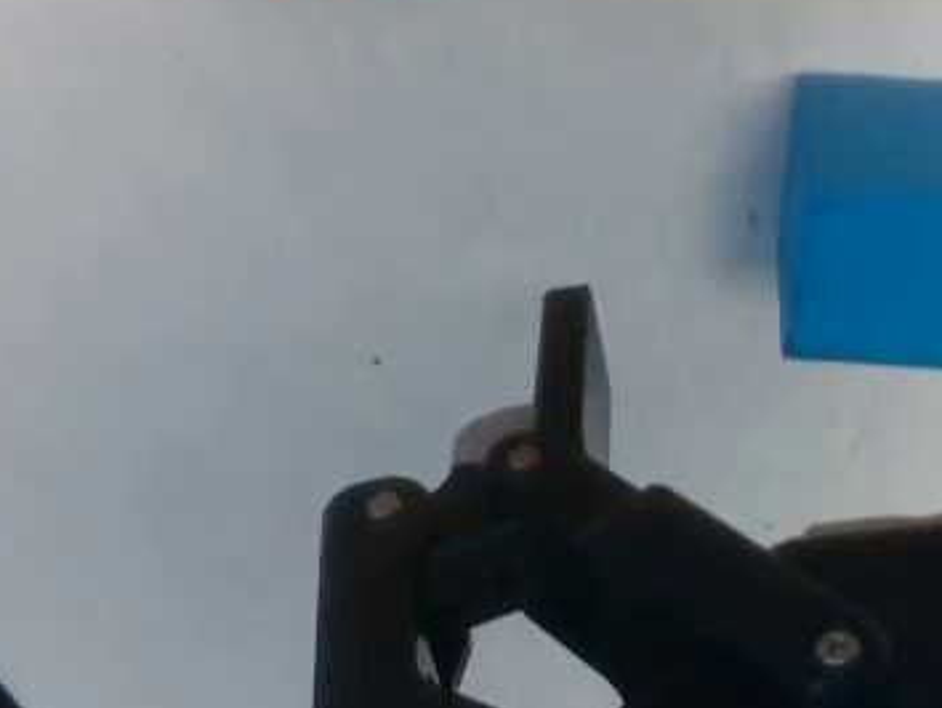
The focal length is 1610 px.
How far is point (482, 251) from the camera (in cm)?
42.1
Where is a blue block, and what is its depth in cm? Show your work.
Pixel: (908, 216)
Edge pixels: (893, 363), (913, 82)
Size in pixels = sqrt((913 - 893)**2 + (363 - 82)**2) = 282 px
Actual size ~ 6.6 cm
Depth = focal length * actual size / size in pixels = 1610 * 6.6 / 282 = 37.7 cm
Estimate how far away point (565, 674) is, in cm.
54.0
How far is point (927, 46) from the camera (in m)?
0.38
